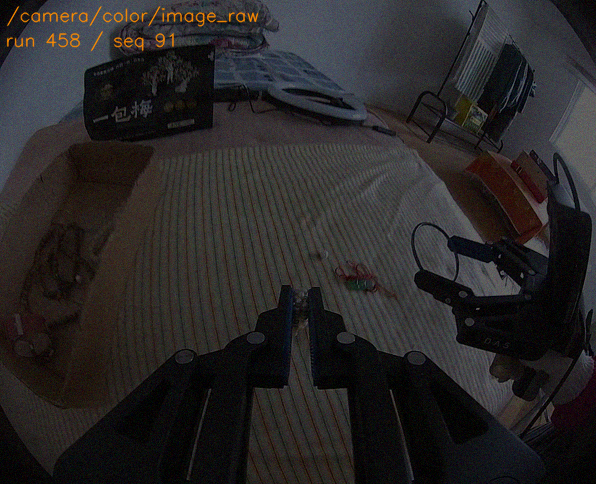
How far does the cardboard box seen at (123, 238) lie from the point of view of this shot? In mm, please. Around 151 millimeters.
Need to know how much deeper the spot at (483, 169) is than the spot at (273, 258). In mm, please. Around 944 millimeters.
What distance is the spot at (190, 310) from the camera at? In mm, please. Around 172 millimeters.
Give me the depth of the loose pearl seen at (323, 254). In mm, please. Around 235 millimeters.
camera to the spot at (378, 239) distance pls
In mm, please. Around 273 millimeters.
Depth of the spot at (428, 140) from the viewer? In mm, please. Around 1510 millimeters.
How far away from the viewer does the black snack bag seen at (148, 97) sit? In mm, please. Around 258 millimeters.
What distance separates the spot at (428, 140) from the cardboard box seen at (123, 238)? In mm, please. Around 1947 millimeters.
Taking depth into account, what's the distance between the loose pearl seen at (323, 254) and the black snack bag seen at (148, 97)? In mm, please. Around 357 millimeters.
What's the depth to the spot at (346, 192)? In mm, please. Around 307 millimeters.
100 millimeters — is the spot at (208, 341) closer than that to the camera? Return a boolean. False
